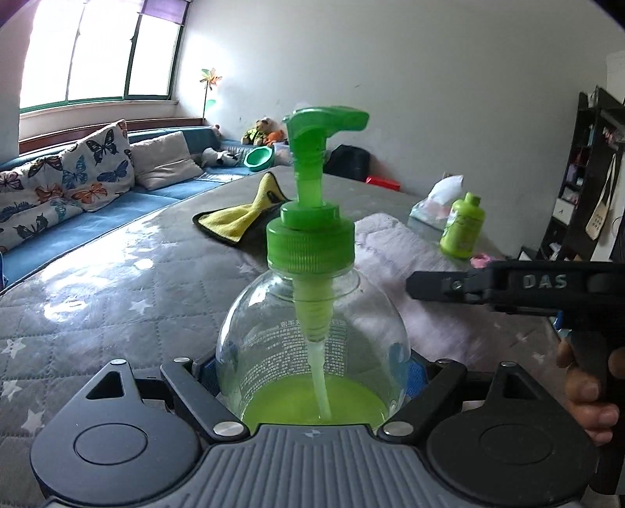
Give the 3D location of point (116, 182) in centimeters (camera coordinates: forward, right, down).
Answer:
(145.7, -124.4, -58.8)

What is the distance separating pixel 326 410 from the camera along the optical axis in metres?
0.092

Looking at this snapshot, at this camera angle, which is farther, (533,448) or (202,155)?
(202,155)

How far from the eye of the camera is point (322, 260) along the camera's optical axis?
93 millimetres

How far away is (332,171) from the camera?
93.75 inches

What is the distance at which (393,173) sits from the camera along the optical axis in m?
2.394

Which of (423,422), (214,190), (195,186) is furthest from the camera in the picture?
(195,186)

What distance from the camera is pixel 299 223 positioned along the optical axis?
3.59 inches

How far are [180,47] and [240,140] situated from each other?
4.952 ft

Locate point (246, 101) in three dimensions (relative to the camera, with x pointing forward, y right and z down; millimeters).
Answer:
(2461, -672, -1726)

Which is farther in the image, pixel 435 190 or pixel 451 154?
pixel 451 154

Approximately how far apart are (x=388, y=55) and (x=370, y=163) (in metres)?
1.049

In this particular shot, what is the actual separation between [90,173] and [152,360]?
1.735m

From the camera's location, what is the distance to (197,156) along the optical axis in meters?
2.248

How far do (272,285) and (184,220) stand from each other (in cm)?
40.5

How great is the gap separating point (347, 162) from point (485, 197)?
1287 mm

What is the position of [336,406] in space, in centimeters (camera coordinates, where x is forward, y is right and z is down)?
(9.2, 0.8, 4.5)

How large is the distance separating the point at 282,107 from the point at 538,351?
2775 mm

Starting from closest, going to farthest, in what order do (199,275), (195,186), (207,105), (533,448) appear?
(533,448) < (199,275) < (195,186) < (207,105)

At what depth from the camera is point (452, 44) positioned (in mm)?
1680

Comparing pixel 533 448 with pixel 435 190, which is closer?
pixel 533 448

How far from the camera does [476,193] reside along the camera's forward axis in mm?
2218

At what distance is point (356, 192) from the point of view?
32.27 inches
